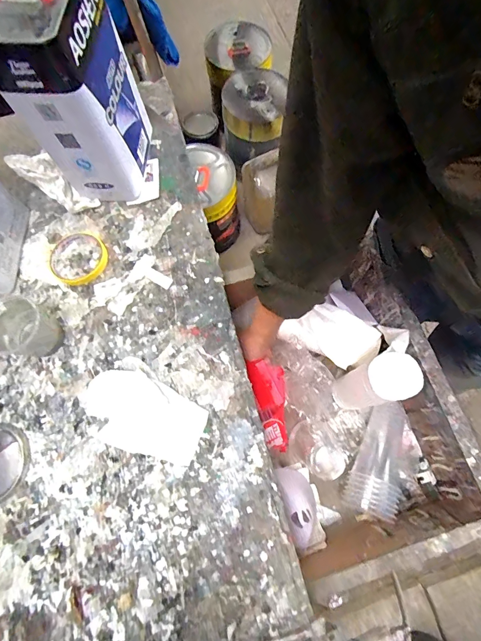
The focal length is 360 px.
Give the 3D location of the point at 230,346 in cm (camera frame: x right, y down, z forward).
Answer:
(-1.4, 3.6, 51.1)

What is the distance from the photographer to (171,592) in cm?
42.3

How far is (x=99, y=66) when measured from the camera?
16.91 inches

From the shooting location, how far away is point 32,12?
1.177ft

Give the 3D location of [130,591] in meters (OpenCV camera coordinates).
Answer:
(-0.126, 0.312, 0.431)

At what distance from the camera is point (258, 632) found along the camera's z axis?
41.4cm

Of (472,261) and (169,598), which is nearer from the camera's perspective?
(472,261)

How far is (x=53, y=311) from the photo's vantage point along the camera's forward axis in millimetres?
536

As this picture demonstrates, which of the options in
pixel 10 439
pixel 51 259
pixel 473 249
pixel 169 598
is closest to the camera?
pixel 473 249

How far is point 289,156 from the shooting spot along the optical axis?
0.336 m

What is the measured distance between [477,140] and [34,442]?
568mm

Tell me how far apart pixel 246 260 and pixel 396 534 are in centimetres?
97.0

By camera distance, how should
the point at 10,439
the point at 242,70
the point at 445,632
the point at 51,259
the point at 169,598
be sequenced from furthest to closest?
the point at 242,70 > the point at 445,632 > the point at 51,259 > the point at 10,439 > the point at 169,598

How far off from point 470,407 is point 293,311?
4.358 ft

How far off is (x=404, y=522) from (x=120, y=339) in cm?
53.0

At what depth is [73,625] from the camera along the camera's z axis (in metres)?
0.428

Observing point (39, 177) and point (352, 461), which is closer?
point (39, 177)

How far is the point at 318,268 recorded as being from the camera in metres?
0.445

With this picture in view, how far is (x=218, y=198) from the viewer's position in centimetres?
115.6

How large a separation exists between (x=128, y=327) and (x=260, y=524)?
1.022ft

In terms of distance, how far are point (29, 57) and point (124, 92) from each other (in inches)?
6.38

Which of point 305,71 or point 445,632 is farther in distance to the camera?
point 445,632

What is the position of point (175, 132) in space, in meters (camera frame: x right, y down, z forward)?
(-0.115, -0.335, 0.622)
